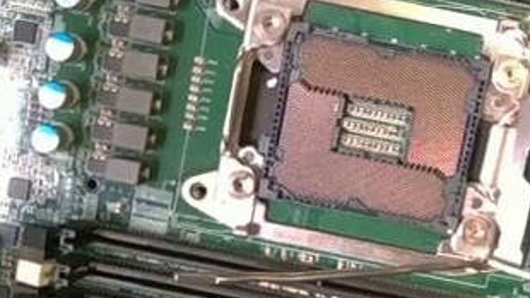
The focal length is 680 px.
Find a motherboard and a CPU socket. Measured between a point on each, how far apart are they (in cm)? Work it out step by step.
Motherboard: pixel (464, 160), depth ≈ 19.7 cm
CPU socket: pixel (346, 120), depth ≈ 19.8 cm
Gap across the image ≈ 3.6 cm
Depth gap = 19.8 - 19.7 = 0.1 cm
Distance = sqrt(gap across the image^2 + depth gap^2) = sqrt(3.6^2 + 0.1^2) = 3.6 cm
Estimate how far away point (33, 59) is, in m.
0.198
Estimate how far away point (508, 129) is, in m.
0.191
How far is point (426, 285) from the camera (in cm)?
20.4
